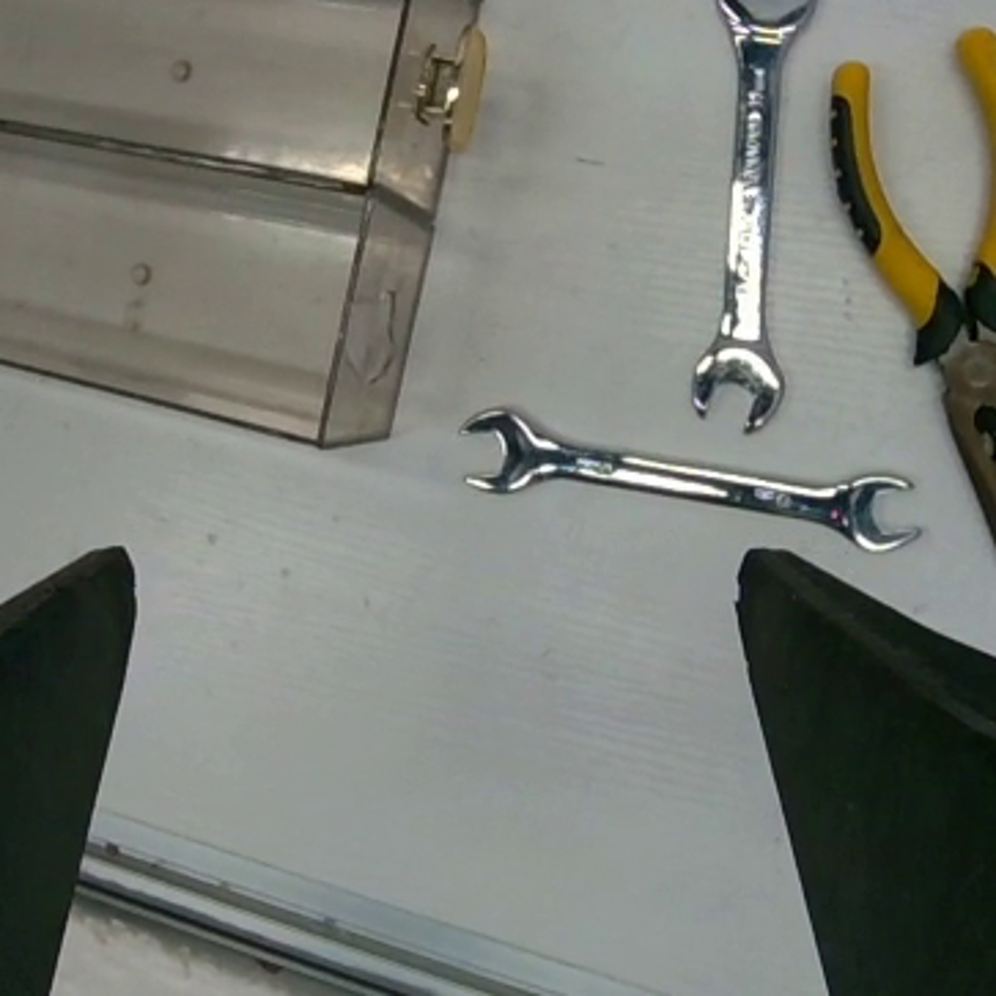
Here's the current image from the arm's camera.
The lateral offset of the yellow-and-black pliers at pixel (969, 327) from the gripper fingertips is 16 centimetres to the right.
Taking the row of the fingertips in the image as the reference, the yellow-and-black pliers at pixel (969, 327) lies above it.
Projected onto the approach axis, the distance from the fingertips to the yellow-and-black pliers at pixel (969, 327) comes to 15 centimetres.
